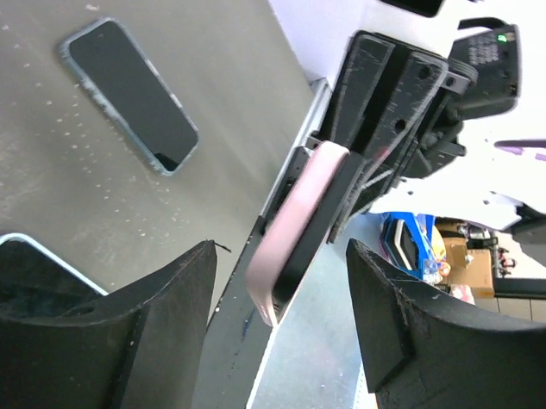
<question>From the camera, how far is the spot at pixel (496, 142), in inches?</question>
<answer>about 14.2 inches</answer>
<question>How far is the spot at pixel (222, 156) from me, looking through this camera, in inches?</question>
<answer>about 17.6 inches</answer>
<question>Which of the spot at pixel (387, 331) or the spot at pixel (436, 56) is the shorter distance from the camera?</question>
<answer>the spot at pixel (387, 331)</answer>
